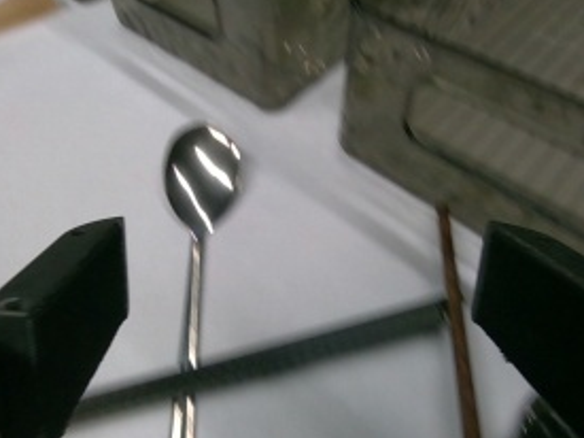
Question: Check whether the distance from the camera to the brown stick at (455, 315) is below 30 cm.
Answer: yes

Question: Judging from the image, how far is the brown stick at (455, 315) from the metal spoon at (202, 192) in centimetres? No need to be exact.
Answer: approximately 12 cm

Question: What's the as-the-crow-flies distance from the spot at pixel (77, 122) to the spot at pixel (217, 98) in centimetres? No need to be exact.
Answer: approximately 8 cm

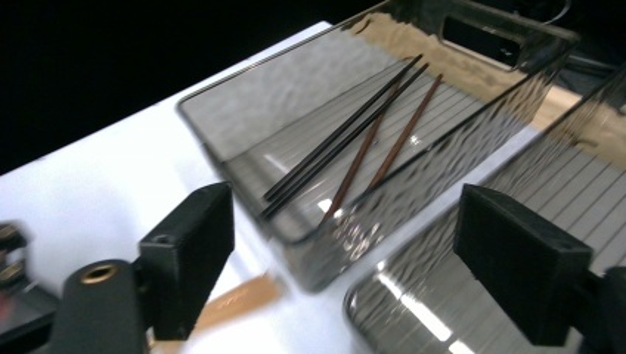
Question: Check whether the distance from the camera to the chopsticks at (363, 145) is below 55 cm.
Answer: yes

Question: Judging from the image, how far is the chopsticks at (363, 145) from the spot at pixel (304, 310) in centimetres? No need to be exact.
Answer: approximately 15 cm

Question: What's the as-the-crow-flies distance from the spot at pixel (576, 106) to the spot at pixel (143, 213) in centimetres? No need to be exact.
Answer: approximately 32 cm

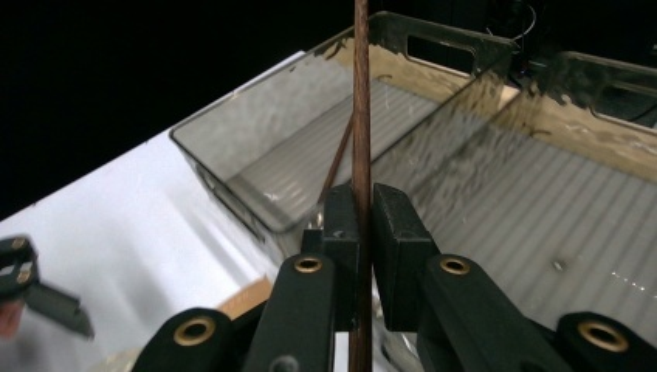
Question: Check whether the distance from the camera to the spot at pixel (59, 304) is below 38 cm.
Answer: yes

Question: Judging from the image, how far is the spot at pixel (59, 304) from the spot at pixel (233, 144) in centimetres? No need to be exact.
Answer: approximately 18 cm

Question: What's the as-the-crow-flies distance from the spot at pixel (571, 146) to the spot at pixel (476, 251) in centimetres? No need to be exact.
Answer: approximately 14 cm

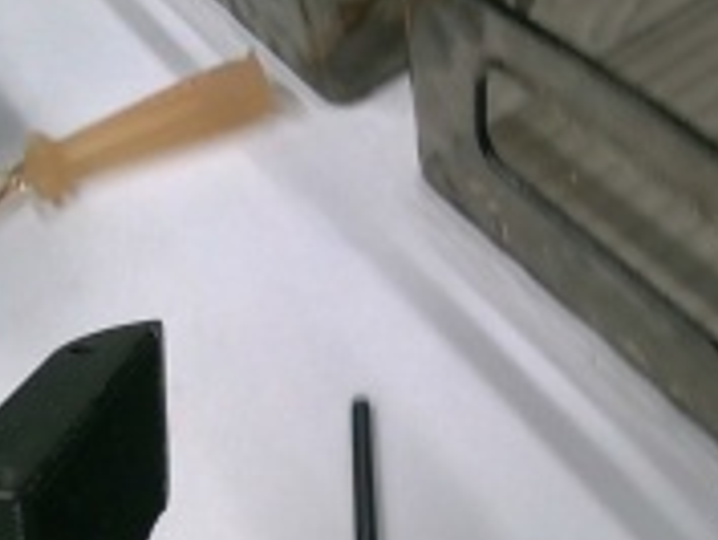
Question: Check whether the distance from the camera to the spot at pixel (306, 205) is below 50 cm.
Answer: yes

Question: Judging from the image, how far is the spot at pixel (249, 172) from the spot at pixel (83, 205) in centimetres? No need to be exact.
Answer: approximately 5 cm

Question: What's the as-the-crow-flies distance from the spot at pixel (306, 205) to the spot at pixel (176, 334) in centimetres? No need to be exact.
Answer: approximately 5 cm

